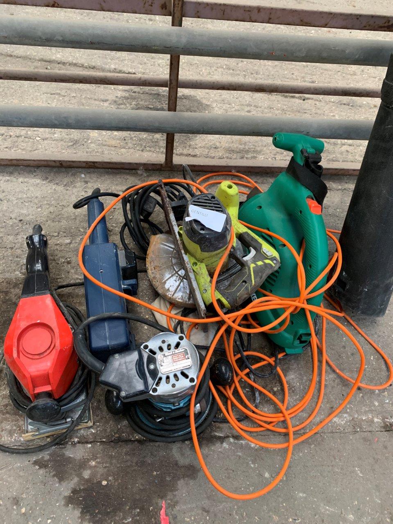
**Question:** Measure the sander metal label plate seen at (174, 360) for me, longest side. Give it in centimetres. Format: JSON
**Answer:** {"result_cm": 4.9}

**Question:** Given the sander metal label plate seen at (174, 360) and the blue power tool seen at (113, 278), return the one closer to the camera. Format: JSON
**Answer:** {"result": "sander metal label plate"}

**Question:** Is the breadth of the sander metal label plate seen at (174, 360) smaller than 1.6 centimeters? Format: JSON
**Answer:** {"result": false}

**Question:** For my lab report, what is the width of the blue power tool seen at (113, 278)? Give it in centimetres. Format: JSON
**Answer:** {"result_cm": 9.2}

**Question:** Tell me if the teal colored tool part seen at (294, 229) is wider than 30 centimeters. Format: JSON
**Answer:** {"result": false}

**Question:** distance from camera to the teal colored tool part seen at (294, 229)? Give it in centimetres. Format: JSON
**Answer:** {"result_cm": 101.0}

